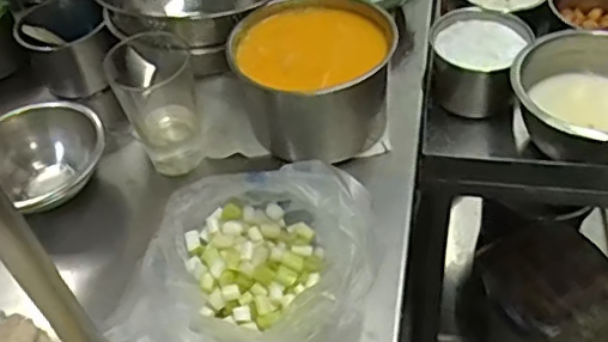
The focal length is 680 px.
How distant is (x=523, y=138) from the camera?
0.816m

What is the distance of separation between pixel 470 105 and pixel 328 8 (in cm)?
22.1

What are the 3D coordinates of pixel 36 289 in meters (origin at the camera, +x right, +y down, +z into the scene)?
(-0.180, 0.080, 0.459)

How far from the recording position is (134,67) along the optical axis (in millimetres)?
859

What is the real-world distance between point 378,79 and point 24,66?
0.498 metres

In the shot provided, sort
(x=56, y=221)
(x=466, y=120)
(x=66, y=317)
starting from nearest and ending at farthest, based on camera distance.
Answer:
(x=66, y=317)
(x=56, y=221)
(x=466, y=120)

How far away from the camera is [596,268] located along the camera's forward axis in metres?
1.077

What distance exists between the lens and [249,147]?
76.7 cm

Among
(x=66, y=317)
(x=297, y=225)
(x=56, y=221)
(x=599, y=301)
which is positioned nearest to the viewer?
(x=66, y=317)

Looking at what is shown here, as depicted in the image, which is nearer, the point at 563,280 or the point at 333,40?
the point at 333,40

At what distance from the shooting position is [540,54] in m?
0.765

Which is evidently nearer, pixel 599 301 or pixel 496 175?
pixel 496 175

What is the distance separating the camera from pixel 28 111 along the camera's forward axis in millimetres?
739

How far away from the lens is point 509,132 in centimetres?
82.8

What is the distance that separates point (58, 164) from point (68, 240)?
9.0cm

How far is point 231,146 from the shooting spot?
766mm

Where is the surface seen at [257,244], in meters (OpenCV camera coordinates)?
(-0.043, 0.069, 0.639)

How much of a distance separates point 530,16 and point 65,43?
1.853 ft

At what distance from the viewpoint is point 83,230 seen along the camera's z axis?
743 millimetres

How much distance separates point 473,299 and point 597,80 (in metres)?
0.776

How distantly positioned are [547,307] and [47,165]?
2.466 ft

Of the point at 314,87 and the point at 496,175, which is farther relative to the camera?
the point at 496,175

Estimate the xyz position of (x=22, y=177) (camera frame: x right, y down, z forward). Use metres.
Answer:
(-0.313, 0.007, 0.752)
